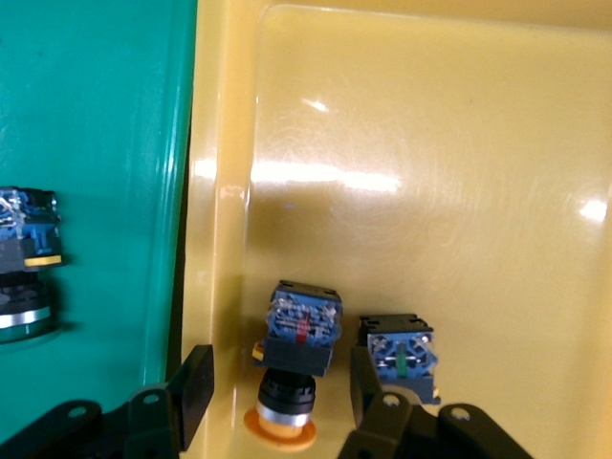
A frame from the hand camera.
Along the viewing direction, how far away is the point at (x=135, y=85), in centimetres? 19.2
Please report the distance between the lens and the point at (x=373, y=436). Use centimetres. 9.1
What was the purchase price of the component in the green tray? The photo cannot show that.
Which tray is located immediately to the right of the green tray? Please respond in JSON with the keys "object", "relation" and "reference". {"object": "yellow tray", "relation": "next to, on the right", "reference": "green tray"}
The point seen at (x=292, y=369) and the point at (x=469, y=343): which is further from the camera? point at (x=469, y=343)
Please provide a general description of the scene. A green tray on the left and a yellow tray on the right lie side by side, holding small electrical components with blue and black housings. One component is visible in the green tray and two are in the yellow tray. The black jaws of a gripper extend into view from the bottom edge, and light reflects off the glossy yellow surface.
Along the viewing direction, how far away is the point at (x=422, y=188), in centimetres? 20.2
